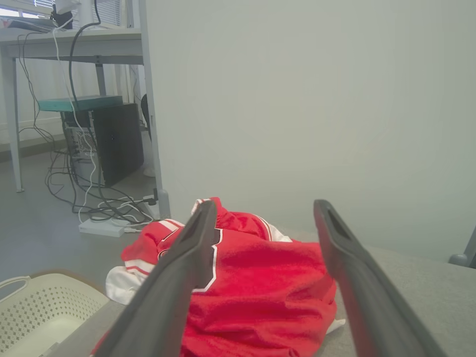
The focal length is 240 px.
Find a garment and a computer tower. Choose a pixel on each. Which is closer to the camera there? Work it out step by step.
Garment: at (262, 309), depth ≈ 20.0 cm
Computer tower: at (109, 134), depth ≈ 144.0 cm
Comparison: 20.0 < 144.0
Closer to the camera: garment
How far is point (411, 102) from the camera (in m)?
0.558
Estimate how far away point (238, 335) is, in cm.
19.1
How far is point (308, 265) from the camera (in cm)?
24.8
